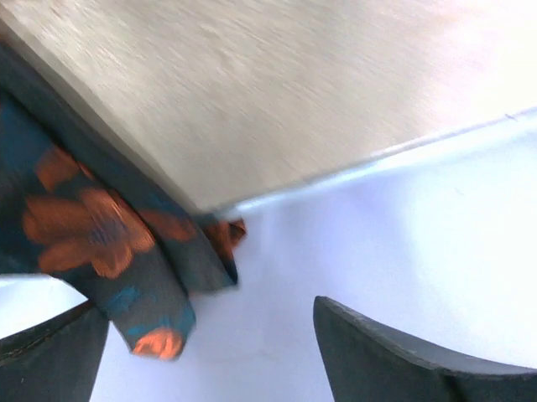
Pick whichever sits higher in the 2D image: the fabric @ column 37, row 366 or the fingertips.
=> the fingertips
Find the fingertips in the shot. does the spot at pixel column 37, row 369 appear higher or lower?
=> lower
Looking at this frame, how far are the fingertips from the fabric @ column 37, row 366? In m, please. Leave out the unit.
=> 0.073
